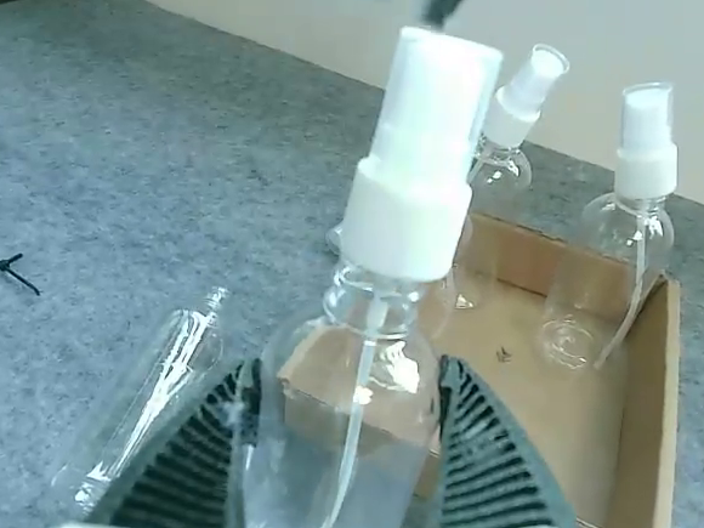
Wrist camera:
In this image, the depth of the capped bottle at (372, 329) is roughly 104 millimeters.
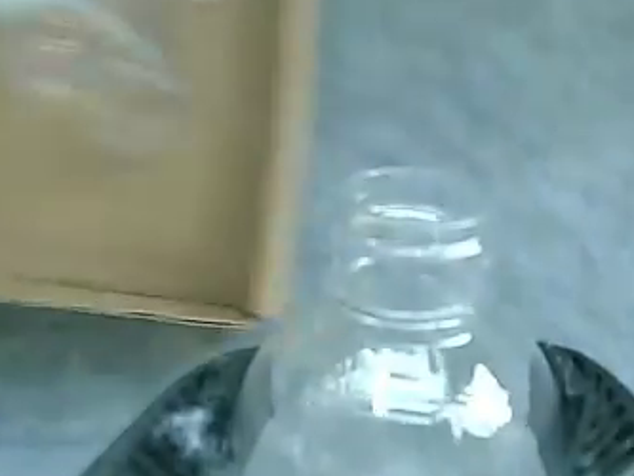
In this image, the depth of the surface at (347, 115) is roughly 274 millimeters.
